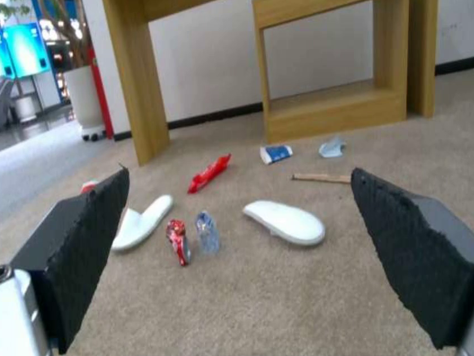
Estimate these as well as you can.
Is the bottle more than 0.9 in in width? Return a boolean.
true
